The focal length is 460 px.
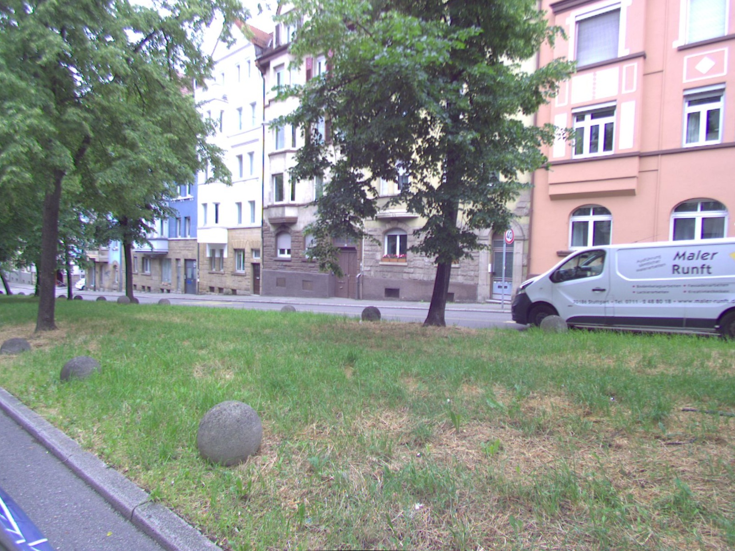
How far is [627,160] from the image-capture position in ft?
51.0

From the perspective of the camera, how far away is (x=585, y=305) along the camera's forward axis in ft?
32.6

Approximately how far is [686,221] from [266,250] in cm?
2239

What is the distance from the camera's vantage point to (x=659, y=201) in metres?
15.1

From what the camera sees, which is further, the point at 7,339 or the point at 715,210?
the point at 715,210

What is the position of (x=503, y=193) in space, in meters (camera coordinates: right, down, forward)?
(2.18, -1.29, 7.36)

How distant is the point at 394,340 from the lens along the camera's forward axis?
7.44 m

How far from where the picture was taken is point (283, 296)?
93.2 ft

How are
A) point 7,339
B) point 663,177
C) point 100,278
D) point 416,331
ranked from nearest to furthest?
point 416,331 → point 7,339 → point 663,177 → point 100,278

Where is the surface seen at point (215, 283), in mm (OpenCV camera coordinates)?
(-11392, 583, 34181)

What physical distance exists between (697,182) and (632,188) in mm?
1763

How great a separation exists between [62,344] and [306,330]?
4844 mm

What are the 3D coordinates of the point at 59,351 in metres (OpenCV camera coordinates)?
(-5.39, 1.28, 7.97)

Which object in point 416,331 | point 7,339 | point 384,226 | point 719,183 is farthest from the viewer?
point 384,226

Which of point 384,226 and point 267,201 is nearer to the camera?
point 384,226

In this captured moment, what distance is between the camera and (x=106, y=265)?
4888 centimetres

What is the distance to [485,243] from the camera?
26.0ft

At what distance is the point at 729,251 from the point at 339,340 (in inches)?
276

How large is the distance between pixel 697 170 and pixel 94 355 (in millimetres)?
17022

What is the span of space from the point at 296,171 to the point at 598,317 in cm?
676

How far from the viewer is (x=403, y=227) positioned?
22122 millimetres

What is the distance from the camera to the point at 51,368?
6.74 metres

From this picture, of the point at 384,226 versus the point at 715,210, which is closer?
the point at 715,210
